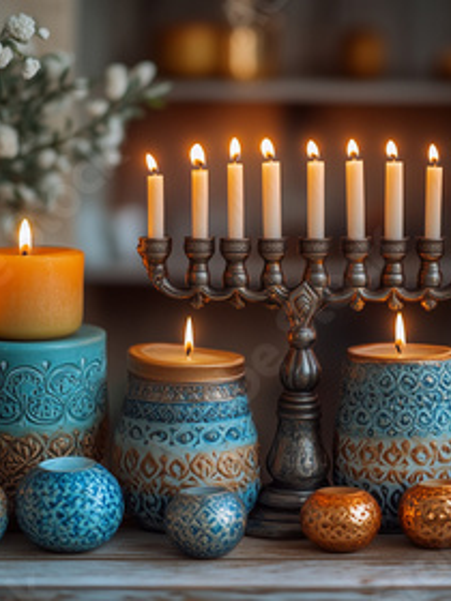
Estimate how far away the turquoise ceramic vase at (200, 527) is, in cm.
85.9
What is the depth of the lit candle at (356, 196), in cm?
93.3
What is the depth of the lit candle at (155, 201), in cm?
93.3
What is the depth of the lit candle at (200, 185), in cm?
94.3
